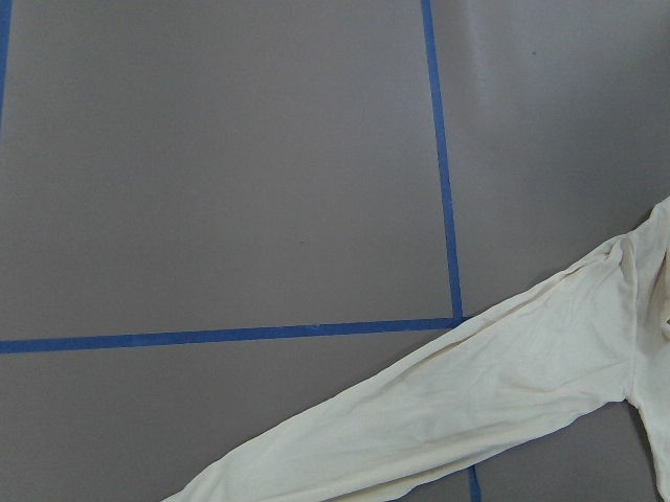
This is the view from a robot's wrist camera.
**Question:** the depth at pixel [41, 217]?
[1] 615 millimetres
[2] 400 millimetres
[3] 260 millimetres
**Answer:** [2] 400 millimetres

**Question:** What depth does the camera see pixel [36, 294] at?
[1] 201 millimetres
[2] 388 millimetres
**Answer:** [2] 388 millimetres

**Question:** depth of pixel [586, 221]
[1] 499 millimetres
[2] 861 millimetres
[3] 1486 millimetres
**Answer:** [1] 499 millimetres

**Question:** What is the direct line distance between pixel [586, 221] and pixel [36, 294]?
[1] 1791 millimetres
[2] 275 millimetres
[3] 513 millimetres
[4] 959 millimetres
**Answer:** [3] 513 millimetres

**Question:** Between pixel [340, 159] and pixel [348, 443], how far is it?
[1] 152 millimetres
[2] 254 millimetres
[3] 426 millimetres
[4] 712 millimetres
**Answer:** [2] 254 millimetres

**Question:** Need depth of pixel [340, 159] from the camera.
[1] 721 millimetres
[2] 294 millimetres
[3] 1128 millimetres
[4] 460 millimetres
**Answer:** [4] 460 millimetres

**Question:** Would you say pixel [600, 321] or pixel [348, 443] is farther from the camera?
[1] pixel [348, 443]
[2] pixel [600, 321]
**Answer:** [2] pixel [600, 321]

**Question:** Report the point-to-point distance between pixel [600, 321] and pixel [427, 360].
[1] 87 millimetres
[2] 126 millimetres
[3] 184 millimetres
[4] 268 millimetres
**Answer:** [3] 184 millimetres

